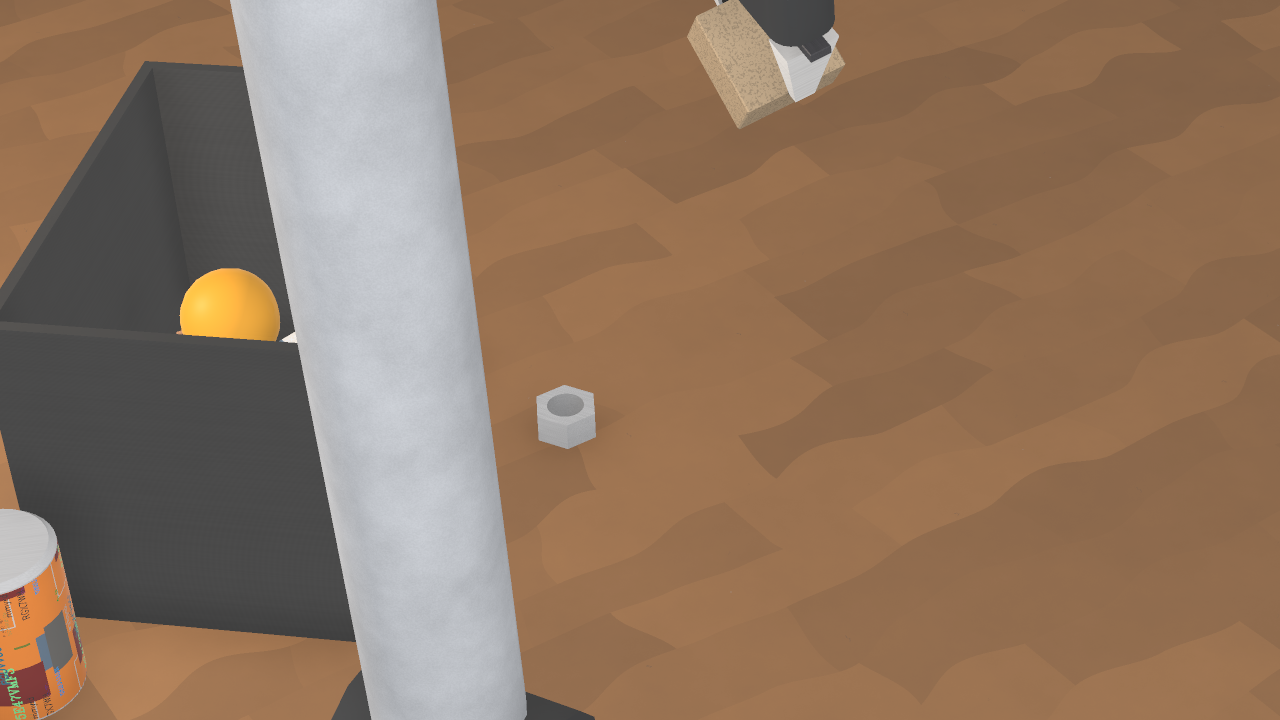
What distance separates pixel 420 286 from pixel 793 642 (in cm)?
55.8

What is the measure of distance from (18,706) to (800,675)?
0.457 metres

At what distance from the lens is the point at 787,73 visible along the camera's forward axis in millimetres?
1205

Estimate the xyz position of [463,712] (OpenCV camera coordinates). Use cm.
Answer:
(-8.1, 16.2, 105.6)

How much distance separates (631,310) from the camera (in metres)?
1.663

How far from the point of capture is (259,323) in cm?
148.4

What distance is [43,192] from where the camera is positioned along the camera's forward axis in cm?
180.7

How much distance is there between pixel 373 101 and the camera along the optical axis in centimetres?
83.8

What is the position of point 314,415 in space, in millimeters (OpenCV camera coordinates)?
(-136, 23, 963)

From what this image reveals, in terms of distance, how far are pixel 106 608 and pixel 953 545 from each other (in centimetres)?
52.8

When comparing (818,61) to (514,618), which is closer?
(514,618)

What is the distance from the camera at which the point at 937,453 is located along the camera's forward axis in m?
1.527

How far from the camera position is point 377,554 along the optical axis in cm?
98.9

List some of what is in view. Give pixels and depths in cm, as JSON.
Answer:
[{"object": "nut", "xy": [566, 416], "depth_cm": 156.6}]

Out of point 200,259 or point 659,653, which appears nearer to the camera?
point 659,653

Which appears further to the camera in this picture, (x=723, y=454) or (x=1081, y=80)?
(x=1081, y=80)

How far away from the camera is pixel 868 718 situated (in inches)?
52.62

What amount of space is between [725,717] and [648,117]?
0.674 meters
